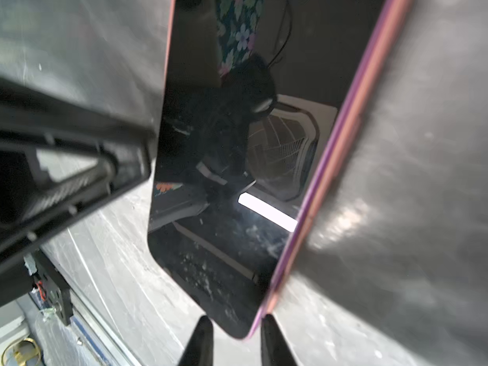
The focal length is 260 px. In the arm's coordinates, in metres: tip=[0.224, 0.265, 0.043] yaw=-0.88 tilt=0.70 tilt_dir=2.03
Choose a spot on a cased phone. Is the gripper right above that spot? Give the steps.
Cased phone: at (226, 154)
Spot straight below the gripper: (253, 303)
Offset right in the image: about -0.015 m
Offset up in the image: about 0.055 m
Image right, in the arm's axes = (cos(yaw), sin(yaw)) = (cos(-0.88), sin(-0.88)) = (0.637, -0.771)
Image up, in the arm's axes = (-sin(yaw), cos(yaw)) = (0.771, 0.637)
Move = offset right * image right + offset up * image up = -0.015 * (0.637, -0.771) + 0.055 * (0.771, 0.637) = (0.033, 0.047) m
New position = tip + move = (0.224, 0.265) + (0.033, 0.047) = (0.257, 0.312) m
Distance to move = sqrt(0.033^2 + 0.047^2) = 0.057 m
Lined up (within 0.02 m)? 0.057 >= 0.02, so no
